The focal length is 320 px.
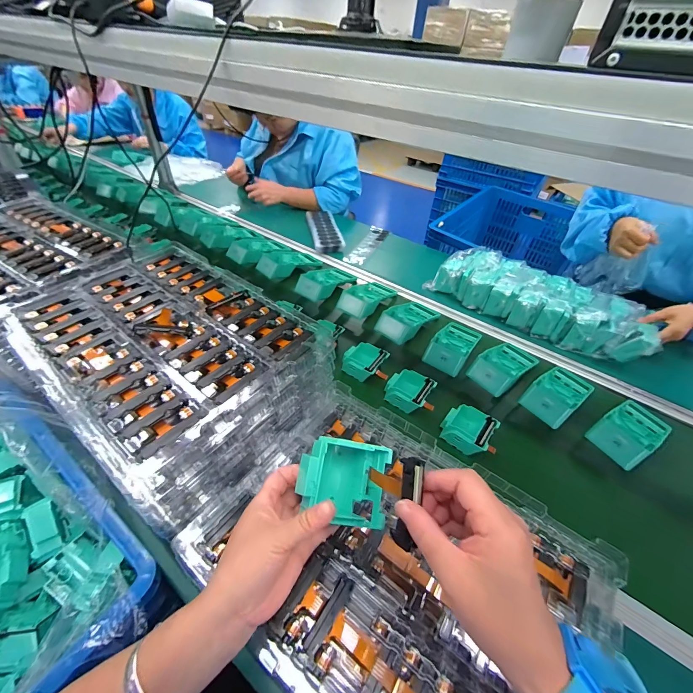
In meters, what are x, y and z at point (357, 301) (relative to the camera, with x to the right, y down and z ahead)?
(0.028, -0.112, 0.795)

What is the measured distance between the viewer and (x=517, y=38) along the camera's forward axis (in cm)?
39.2

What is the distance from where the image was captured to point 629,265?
83.3cm

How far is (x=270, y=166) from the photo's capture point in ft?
4.309

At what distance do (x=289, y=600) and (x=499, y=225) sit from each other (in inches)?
72.94

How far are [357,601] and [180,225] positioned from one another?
1132 millimetres

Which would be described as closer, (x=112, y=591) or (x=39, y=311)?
(x=112, y=591)

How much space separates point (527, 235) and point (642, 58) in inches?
67.33

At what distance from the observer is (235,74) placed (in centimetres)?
37.1

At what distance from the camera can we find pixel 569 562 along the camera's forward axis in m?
0.353

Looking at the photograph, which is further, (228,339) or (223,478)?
(228,339)

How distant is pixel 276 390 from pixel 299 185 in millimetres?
1194

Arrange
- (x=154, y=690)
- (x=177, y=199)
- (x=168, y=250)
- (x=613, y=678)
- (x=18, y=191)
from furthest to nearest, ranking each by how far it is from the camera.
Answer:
(x=177, y=199), (x=18, y=191), (x=168, y=250), (x=154, y=690), (x=613, y=678)

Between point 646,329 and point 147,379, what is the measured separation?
98.7 centimetres

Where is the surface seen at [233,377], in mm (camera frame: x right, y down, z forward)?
(-132, 36, 379)

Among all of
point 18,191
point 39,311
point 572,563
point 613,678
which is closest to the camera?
point 613,678

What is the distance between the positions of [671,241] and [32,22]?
153.9 centimetres

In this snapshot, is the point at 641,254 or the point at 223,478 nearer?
the point at 223,478

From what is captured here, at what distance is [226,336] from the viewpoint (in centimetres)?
42.3

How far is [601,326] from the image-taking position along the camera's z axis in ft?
2.411

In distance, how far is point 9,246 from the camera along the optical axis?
57.8 cm

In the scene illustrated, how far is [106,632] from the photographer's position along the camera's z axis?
31.8 cm

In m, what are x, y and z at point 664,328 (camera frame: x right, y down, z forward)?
(0.750, -0.042, 0.760)
